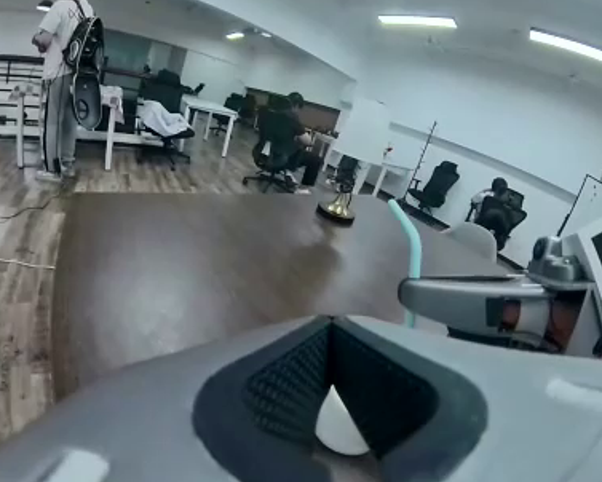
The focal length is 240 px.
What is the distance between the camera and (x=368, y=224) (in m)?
0.798

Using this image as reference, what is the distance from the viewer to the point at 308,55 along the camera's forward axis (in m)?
3.464

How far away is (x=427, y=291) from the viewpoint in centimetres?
16.0

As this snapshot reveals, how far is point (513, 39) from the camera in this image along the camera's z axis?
1854 millimetres

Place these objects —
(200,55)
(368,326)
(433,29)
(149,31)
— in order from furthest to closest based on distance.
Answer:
(200,55), (149,31), (433,29), (368,326)

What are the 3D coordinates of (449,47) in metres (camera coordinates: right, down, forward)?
(2.470, -3.190, 2.763)

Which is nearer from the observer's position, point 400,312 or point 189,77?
point 400,312

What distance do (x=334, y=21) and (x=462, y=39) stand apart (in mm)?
2265

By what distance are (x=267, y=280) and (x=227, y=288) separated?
0.072 metres

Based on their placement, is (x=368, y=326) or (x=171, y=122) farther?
(x=171, y=122)

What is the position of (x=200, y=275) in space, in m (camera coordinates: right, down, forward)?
(-0.161, 0.058, 0.384)

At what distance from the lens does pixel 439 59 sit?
3024 millimetres

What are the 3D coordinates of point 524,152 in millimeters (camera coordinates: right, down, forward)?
(3333, -1200, 2557)

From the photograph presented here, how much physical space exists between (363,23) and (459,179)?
11.480ft

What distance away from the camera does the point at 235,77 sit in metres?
4.576

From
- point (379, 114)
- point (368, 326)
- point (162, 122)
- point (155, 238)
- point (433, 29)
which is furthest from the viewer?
point (433, 29)

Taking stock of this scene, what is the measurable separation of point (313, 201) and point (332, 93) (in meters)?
4.960

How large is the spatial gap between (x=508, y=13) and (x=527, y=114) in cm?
153.5

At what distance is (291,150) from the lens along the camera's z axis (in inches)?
93.25

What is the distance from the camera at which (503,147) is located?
2.752 metres

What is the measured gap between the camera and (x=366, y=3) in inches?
107.54

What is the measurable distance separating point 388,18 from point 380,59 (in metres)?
1.680
